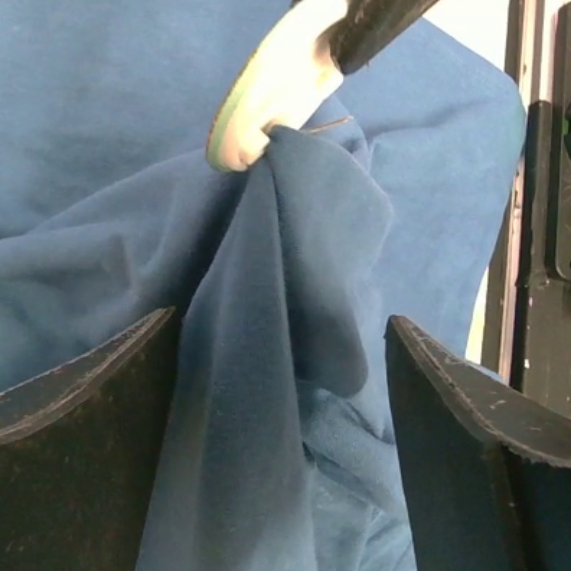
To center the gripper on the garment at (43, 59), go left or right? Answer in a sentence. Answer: To grasp the garment at (43, 59), the jaws have to slide left.
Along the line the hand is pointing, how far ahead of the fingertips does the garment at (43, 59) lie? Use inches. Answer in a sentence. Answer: The axial distance from the jaws to the garment at (43, 59) is 5.1 inches.
